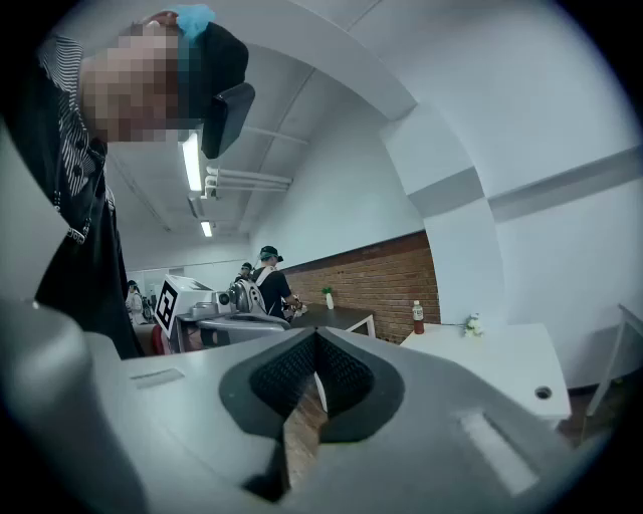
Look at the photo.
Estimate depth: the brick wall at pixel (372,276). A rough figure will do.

124 centimetres.

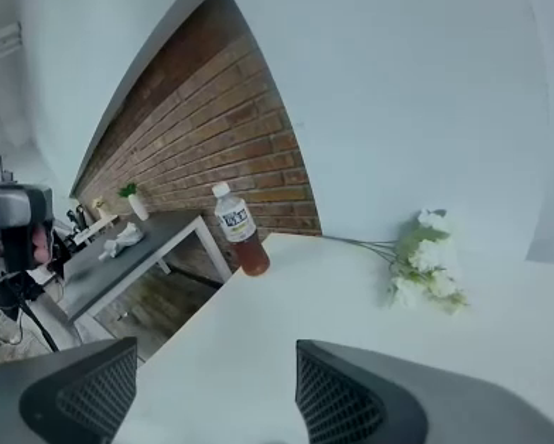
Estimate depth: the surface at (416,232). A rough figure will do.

32 centimetres.

